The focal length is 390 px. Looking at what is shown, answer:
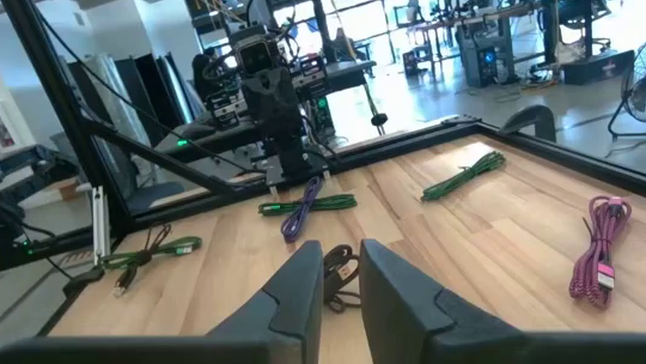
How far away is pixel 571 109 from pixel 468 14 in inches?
76.82

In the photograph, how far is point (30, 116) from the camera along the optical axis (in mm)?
4671

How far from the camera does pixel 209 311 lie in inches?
17.08

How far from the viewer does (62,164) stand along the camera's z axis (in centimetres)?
73.9

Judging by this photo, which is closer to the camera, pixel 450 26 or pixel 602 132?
pixel 602 132

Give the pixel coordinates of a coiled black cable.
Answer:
[339,267]

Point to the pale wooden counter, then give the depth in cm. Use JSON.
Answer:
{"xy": [488, 229], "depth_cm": 44.9}

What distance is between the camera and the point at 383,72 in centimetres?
537.5

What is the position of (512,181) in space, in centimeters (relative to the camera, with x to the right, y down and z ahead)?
(26.2, -0.1, 54.7)

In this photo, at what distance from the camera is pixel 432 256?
0.426 m

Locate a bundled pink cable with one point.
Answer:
[596, 259]

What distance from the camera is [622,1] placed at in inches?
184.89

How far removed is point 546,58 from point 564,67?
29.1cm

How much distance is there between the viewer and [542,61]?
178.35 inches

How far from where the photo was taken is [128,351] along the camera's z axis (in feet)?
0.109

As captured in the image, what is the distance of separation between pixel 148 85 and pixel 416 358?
19.970 ft

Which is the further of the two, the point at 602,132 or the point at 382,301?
the point at 602,132

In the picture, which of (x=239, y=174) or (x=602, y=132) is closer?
(x=239, y=174)

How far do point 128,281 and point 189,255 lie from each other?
3.62 inches

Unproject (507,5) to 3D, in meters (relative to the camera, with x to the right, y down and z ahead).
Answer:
(2.095, -2.004, 4.509)
